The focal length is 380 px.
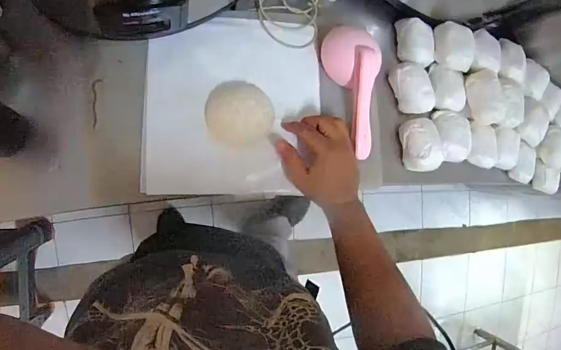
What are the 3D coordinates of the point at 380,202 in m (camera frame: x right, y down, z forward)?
(0.400, 0.098, 1.478)

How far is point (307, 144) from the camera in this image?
51.5 centimetres

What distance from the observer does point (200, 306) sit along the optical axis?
328mm

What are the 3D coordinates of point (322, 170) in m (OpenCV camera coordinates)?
(0.056, -0.007, 0.503)

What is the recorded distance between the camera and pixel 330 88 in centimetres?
57.6

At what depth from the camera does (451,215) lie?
158.9 centimetres

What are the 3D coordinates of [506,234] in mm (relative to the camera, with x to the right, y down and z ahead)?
(1266, 252, 1816)

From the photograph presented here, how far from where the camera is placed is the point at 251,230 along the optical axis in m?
1.271

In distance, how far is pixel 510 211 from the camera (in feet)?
5.575

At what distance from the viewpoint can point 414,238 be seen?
1.607m

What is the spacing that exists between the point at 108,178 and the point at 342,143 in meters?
0.333

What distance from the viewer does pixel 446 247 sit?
65.82 inches

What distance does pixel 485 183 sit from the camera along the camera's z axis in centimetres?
158.1
